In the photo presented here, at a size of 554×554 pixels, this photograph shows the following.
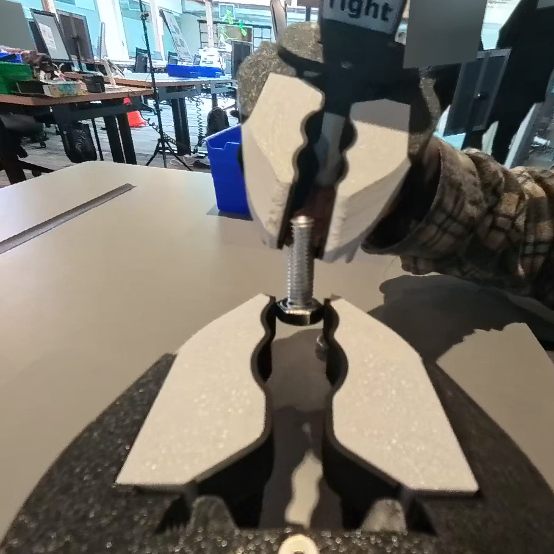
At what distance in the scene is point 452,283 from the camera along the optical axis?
0.398 m

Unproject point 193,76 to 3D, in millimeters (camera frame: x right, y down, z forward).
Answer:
(-903, -2187, 4307)

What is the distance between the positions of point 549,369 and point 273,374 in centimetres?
23.9

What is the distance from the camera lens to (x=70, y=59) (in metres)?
3.210

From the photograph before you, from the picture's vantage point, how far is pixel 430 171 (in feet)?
0.826

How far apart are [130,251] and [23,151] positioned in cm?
318.2

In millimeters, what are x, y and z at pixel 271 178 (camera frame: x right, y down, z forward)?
(-1, -33, 127)

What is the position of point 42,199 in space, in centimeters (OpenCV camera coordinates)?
(-36.2, -11.2, 58.5)

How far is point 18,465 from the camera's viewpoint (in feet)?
0.628

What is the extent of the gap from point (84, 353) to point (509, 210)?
1.234 ft

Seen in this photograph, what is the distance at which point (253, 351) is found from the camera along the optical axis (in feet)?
0.307

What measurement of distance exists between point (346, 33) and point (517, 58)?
6.570ft

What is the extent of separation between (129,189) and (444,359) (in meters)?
0.595

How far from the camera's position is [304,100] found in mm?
158

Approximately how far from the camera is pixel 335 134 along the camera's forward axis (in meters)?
0.196

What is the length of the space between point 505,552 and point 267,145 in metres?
0.134

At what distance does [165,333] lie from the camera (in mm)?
300

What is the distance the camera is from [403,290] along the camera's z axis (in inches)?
14.91
